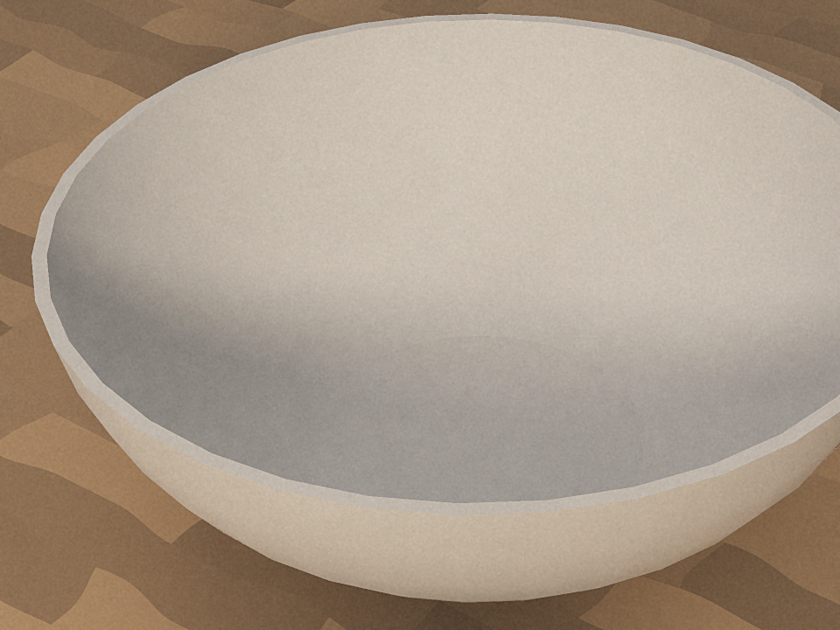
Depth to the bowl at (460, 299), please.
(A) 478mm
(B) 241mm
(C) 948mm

(A) 478mm

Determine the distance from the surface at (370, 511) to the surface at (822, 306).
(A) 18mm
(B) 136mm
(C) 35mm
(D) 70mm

(B) 136mm

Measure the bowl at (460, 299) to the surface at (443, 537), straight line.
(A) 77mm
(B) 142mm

(B) 142mm

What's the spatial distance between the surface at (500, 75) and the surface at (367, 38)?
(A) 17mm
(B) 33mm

(B) 33mm

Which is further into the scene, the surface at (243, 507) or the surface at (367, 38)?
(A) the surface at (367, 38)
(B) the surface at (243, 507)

(A) the surface at (367, 38)

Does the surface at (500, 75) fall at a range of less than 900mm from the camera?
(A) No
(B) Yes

(B) Yes

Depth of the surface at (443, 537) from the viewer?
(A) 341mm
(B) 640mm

(A) 341mm

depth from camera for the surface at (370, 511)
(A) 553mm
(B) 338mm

(B) 338mm

